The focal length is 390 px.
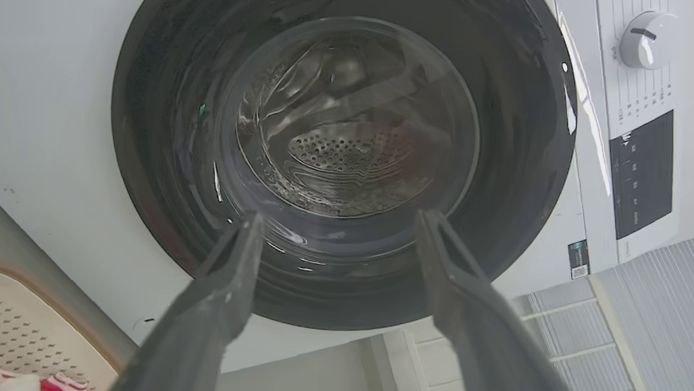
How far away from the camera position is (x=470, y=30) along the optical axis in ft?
1.235

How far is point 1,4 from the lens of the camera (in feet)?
1.255

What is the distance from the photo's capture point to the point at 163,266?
55.2 centimetres

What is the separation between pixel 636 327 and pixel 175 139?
197.0 centimetres

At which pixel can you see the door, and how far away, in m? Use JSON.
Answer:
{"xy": [340, 121], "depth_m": 0.499}

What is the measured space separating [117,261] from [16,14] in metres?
0.321

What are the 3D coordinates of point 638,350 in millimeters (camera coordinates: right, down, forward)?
(1229, 656, 1622)

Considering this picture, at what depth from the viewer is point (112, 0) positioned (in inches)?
15.00

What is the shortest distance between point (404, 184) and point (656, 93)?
0.310 m

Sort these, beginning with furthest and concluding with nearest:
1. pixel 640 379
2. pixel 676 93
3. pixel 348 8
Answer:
1. pixel 640 379
2. pixel 676 93
3. pixel 348 8

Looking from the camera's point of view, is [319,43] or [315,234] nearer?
[319,43]

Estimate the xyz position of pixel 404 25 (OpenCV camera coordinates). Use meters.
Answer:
(0.057, -0.170, 0.394)

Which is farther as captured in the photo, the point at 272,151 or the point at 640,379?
the point at 640,379

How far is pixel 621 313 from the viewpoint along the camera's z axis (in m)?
1.679

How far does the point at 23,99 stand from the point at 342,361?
1.413 meters

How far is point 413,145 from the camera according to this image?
0.496 meters

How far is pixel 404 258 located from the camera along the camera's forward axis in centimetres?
52.4

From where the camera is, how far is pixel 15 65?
16.25 inches
